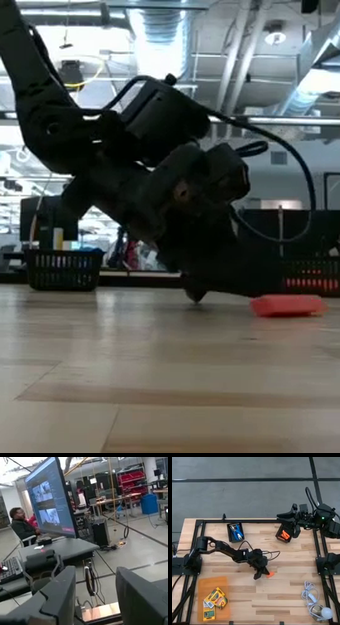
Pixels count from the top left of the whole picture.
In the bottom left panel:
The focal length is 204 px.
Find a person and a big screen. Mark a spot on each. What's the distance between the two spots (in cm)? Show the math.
Person: pixel (24, 523), depth ≈ 340.3 cm
Big screen: pixel (48, 492), depth ≈ 119.2 cm
Difference in the image plane ≈ 69.7 cm
Depth difference = 340.3 - 119.2 = 221.1 cm
Total distance = √(difference in the image plane² + depth difference²) = √(69.7² + 221.1²) = 231.8 cm
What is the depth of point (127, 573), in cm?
9.3
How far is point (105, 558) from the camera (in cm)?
400.7
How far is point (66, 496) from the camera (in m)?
0.996
